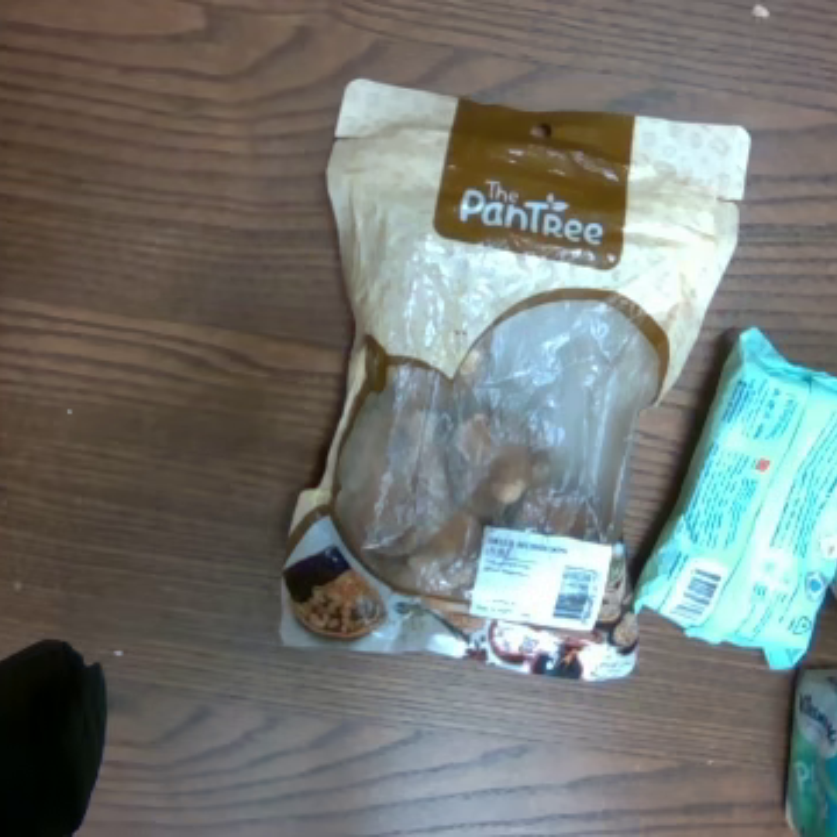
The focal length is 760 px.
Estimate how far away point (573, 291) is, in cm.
27.9
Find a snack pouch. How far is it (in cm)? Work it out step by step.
Position in the image: (538, 224)
Edge pixels: (476, 656), (543, 114)
Size in pixels = √((543 − 476)² + (656 − 114)²) = 546 px
Physical size ≈ 21.4 cm
Distance = focal length × physical size ÷ size in pixels = 760 × 21.4 ÷ 546 = 29.8 cm
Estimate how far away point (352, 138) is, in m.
0.289
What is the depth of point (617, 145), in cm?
28.9
